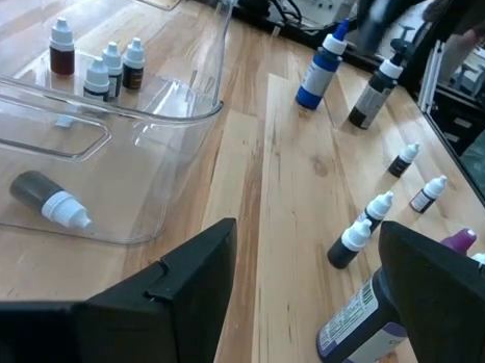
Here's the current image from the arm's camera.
the small bottle at 35,190 offset from gripper (L/R): 5.9 inches to the left
gripper advance to level with the small bottle at 35,190: 3.1 inches
